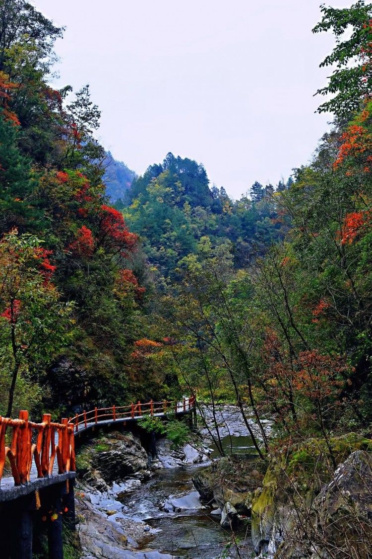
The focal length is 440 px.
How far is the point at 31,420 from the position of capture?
14.8m

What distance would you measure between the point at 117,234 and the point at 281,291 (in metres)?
16.0

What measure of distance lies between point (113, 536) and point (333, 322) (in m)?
7.70

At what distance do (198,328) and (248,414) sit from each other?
7.51 metres

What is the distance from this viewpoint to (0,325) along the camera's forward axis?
8461mm

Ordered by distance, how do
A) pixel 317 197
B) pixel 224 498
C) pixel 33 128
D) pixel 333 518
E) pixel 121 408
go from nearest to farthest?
pixel 333 518 → pixel 224 498 → pixel 317 197 → pixel 121 408 → pixel 33 128

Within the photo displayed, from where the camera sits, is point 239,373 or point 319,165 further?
point 319,165

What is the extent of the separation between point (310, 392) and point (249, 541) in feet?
14.1

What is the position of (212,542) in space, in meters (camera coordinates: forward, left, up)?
(10.65, -0.64, -6.30)

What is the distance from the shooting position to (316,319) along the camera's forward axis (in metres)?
12.7

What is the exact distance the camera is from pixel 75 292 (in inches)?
905

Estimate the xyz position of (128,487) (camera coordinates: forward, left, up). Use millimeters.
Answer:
(16266, 2100, -7601)

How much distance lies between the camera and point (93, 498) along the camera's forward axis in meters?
13.6

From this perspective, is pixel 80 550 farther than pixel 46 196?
No

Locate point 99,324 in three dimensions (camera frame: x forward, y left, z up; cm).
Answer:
(2316, 452, -233)

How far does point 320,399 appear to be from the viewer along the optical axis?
7.48m

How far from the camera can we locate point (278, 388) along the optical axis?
421 inches

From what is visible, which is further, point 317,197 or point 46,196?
point 46,196

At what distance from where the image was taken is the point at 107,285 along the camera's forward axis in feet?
84.7

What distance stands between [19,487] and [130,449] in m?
13.9

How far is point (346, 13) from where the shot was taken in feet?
38.6

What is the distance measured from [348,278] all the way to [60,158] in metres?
20.5

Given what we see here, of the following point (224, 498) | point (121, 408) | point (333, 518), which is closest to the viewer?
point (333, 518)
